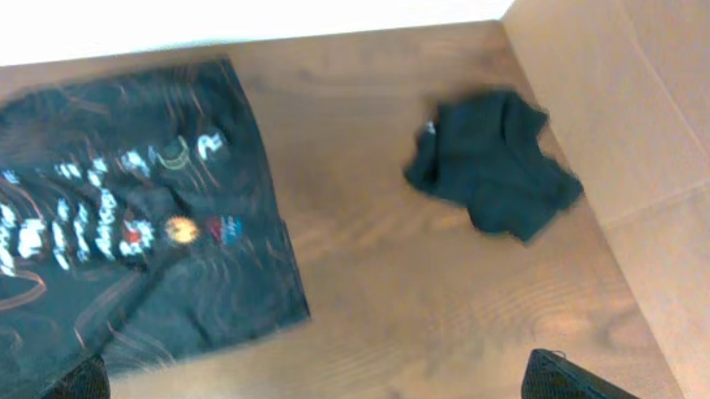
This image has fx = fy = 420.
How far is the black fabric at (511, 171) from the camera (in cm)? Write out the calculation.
Actual span ≈ 21.2 cm
Opposite edges: (435, 120), (566, 208)
Apparent span = sqrt((566 - 435)^2 + (208 - 120)^2) = 158 px
Distance = focal length * actual span / apparent span = 420 * 21.2 / 158 = 56.4 cm
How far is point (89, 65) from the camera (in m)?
0.569
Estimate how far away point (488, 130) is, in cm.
57.2
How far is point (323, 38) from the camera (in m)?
0.656
